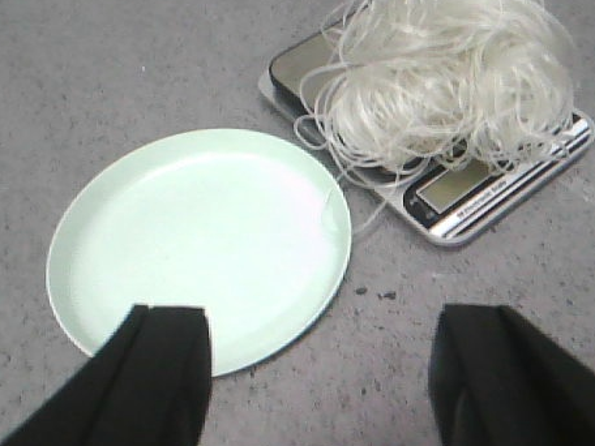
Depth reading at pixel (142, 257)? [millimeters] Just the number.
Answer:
404
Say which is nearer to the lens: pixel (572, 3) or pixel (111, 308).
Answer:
pixel (111, 308)
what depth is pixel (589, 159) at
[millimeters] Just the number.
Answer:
423
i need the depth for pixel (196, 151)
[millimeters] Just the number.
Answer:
444
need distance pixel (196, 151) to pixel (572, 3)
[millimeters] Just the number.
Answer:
336
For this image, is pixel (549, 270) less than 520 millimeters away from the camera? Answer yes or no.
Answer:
yes
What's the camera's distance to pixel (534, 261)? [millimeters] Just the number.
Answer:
380
